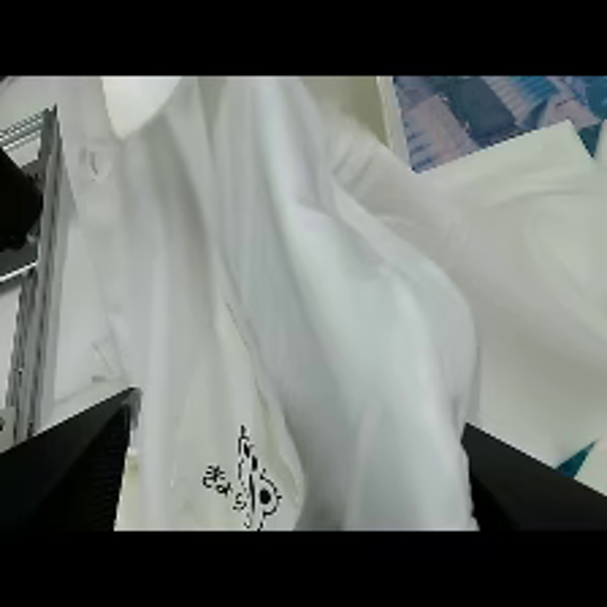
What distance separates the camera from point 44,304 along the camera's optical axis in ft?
1.99

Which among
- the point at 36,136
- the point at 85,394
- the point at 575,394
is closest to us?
the point at 575,394

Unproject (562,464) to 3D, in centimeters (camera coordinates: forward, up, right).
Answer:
(32.8, -6.8, 15.7)

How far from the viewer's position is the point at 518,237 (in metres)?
0.42

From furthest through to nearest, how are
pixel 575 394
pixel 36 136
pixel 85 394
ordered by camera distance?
1. pixel 36 136
2. pixel 85 394
3. pixel 575 394

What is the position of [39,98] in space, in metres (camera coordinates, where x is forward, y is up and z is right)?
(0.901, 0.344, -0.324)

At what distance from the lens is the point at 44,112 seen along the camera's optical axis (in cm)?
85.4

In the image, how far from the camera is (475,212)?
0.44 metres

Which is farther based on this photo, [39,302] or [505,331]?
[39,302]

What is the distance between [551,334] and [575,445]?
0.07 meters

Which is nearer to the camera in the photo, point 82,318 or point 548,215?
point 548,215

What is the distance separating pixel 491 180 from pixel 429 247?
7.4 cm

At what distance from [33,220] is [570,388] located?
563mm

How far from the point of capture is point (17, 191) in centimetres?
65.9

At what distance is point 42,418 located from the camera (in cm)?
51.9

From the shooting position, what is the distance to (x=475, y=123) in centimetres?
50.0

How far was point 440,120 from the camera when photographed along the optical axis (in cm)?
51.8

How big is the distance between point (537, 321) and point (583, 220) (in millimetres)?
81

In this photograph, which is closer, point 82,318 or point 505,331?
point 505,331

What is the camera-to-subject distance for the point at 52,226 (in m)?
0.68

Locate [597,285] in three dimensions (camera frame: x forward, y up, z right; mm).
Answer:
(375, 31, 201)

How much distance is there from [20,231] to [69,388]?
0.23 meters

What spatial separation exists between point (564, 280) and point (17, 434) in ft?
1.39
